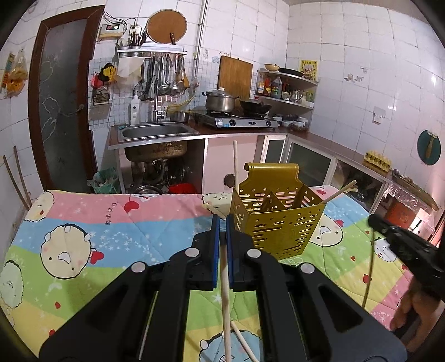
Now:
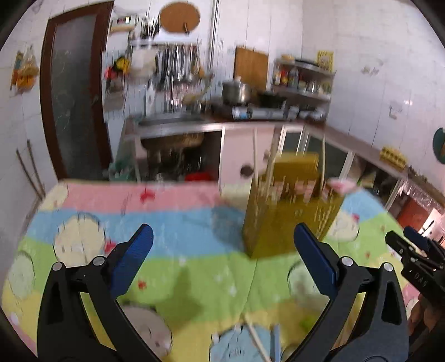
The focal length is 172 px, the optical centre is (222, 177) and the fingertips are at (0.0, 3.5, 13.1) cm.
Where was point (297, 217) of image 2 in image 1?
[279, 224]
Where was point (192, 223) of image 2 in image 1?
[176, 233]
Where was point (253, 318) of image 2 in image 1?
[240, 325]
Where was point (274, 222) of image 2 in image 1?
[255, 230]
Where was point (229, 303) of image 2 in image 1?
[215, 311]
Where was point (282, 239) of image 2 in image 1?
[265, 246]
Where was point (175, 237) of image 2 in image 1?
[159, 248]
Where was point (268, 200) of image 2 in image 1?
[248, 208]
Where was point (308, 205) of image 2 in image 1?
[289, 212]
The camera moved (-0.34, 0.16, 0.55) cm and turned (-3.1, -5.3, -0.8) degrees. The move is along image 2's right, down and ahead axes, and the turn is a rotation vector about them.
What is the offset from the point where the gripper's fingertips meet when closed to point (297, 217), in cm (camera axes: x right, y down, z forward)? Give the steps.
In image 1: (279, 224)
Lens distortion: small
With the camera's turn undone = (279, 224) rotated by (3.1, 5.3, 0.8) degrees = (296, 217)
Shift in x = 296 - 297 = -1 px, too small to triangulate
Depth by eye ~ 22.7 cm
Right of the camera ~ 10.8 cm
Down from the camera ~ 5.7 cm
Offset = (right, down, depth) - fingertips = (10.8, 5.7, 22.7) - (0.0, 3.5, 13.1) = (10.8, 2.2, 9.6) cm
Between the fingers? no
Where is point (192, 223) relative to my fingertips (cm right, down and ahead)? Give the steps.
In image 1: (176, 233)
Lens distortion: small
With the camera's turn undone = (176, 233) rotated by (3.1, 5.3, 0.8) degrees = (193, 221)
Shift in y = 221 - 223 = -2 px, too small to triangulate
Depth by eye ~ 33.0 cm
Right of the camera ~ -5.9 cm
Down from the camera ~ 9.1 cm
Offset = (right, down, depth) - fingertips = (-5.9, 9.1, 33.0) - (0.0, 3.5, 13.1) = (-5.9, 5.6, 19.9) cm
Between the fingers? no
